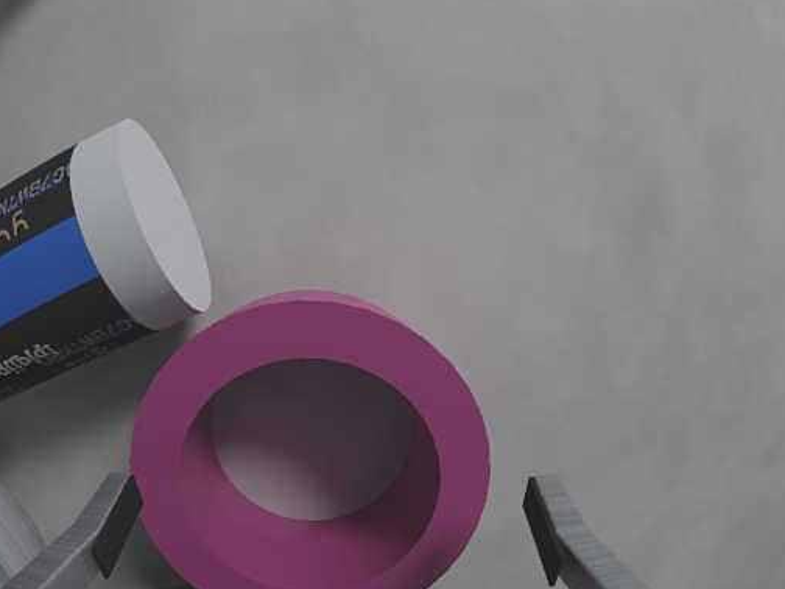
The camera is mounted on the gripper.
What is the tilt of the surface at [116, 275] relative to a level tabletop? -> approximately 27°
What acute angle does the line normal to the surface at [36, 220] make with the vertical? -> approximately 15°
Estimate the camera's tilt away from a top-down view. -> approximately 9°
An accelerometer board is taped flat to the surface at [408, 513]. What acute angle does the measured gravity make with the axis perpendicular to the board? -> approximately 90°
